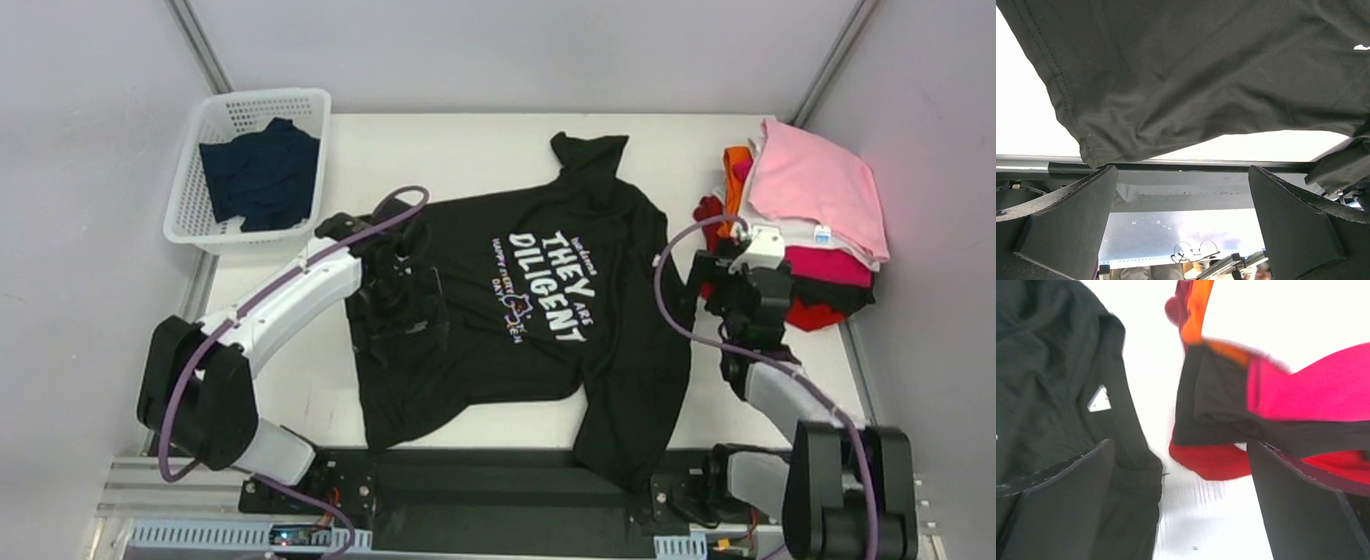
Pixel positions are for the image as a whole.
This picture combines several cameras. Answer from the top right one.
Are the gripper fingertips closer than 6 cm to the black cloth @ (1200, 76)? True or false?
false
